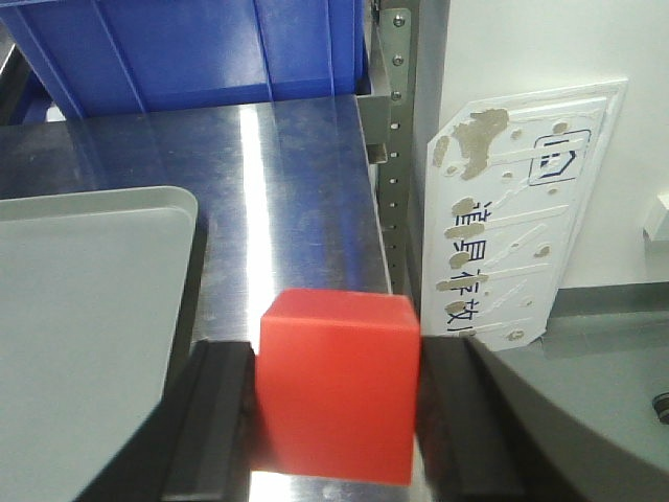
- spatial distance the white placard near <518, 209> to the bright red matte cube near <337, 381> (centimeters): 88
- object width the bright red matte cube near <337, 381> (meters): 0.03
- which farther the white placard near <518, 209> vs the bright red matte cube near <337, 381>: white placard
